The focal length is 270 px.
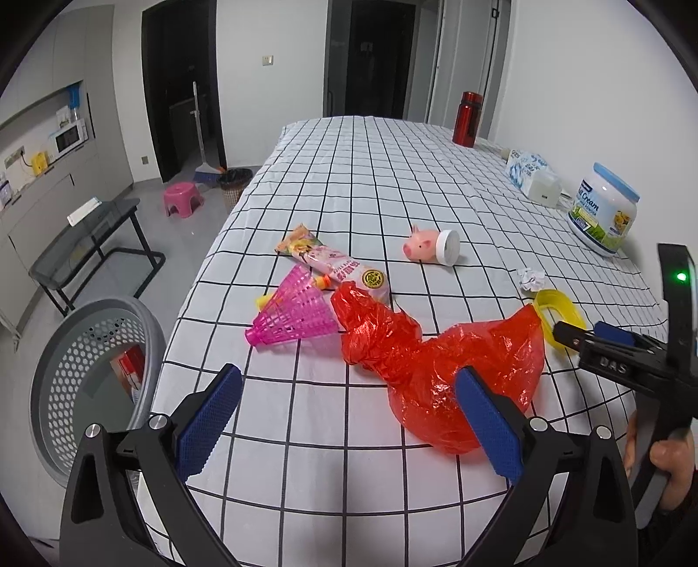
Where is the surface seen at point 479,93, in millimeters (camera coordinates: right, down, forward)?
(997, -1531, 1463)

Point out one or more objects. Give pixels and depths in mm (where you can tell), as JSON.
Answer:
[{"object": "pink stool", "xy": [181, 199], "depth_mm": 1573}, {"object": "pink shuttlecock", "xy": [292, 319], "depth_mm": 191}, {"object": "crumpled red plastic bag", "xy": [436, 362], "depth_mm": 133}, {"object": "glass side table", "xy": [87, 236]}, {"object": "pink snack wrapper", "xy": [336, 266], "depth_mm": 245}, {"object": "pink pig cup", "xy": [430, 247], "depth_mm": 268}]

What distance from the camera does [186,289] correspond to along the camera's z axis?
1199 millimetres

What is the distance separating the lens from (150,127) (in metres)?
1.681

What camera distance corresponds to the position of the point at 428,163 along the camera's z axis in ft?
1.691

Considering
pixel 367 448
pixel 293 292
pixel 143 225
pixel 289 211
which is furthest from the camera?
pixel 143 225

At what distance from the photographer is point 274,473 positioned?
5.41 inches

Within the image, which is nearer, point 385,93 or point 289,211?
point 289,211

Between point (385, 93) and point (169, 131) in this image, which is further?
point (385, 93)

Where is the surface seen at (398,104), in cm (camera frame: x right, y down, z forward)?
(62.7, -244.3, 284.1)

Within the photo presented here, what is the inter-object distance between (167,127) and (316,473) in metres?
3.118

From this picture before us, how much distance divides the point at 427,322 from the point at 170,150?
10.152 feet

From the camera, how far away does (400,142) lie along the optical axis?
622 mm

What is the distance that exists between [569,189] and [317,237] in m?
0.813

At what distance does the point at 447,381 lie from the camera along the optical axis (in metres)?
0.124

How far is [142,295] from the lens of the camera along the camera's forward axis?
45.13 inches

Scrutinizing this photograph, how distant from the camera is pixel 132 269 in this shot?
1.271 m

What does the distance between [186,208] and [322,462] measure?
203.3 cm
